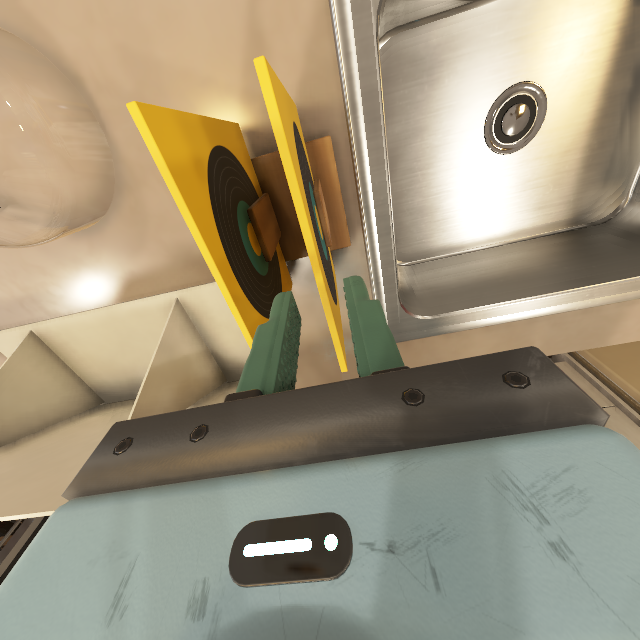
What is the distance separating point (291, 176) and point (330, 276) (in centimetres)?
11.4

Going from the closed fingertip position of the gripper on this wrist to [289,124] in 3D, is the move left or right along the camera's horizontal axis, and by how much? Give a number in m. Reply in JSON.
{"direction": "left", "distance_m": 0.018}

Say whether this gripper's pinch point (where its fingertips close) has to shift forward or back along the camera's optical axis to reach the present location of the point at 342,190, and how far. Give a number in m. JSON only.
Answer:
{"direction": "forward", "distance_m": 0.164}

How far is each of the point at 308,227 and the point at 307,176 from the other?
9.2 centimetres

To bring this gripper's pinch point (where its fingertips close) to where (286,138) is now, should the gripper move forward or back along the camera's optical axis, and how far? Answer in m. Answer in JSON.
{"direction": "back", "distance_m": 0.026}

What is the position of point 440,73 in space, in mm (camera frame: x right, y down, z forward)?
(173, -354, 387)

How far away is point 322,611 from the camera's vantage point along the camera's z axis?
3.4cm

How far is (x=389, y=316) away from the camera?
0.412m

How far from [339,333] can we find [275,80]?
15.1cm

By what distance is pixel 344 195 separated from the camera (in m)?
0.319

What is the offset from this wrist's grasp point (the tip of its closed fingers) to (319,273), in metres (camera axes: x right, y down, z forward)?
(-0.001, -0.017, 0.011)

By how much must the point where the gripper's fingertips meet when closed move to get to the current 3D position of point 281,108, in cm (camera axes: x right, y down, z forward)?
(-2.0, -9.2, -2.0)

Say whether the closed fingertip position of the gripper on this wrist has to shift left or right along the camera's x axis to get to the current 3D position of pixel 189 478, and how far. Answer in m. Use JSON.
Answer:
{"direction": "left", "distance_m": 0.028}

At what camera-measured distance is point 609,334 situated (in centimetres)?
43.6

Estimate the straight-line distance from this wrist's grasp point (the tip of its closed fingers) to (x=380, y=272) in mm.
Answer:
240

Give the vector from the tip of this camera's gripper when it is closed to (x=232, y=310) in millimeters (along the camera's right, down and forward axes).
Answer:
(-58, 5, 25)

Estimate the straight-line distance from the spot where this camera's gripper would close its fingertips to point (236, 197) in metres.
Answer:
0.130

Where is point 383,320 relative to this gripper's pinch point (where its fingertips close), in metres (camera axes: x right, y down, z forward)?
(0.024, 0.012, -0.048)

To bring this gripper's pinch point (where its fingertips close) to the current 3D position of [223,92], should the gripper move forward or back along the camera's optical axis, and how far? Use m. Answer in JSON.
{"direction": "forward", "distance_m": 0.114}

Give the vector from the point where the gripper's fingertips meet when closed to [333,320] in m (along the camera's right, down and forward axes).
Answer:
(0.008, 0.012, 0.030)
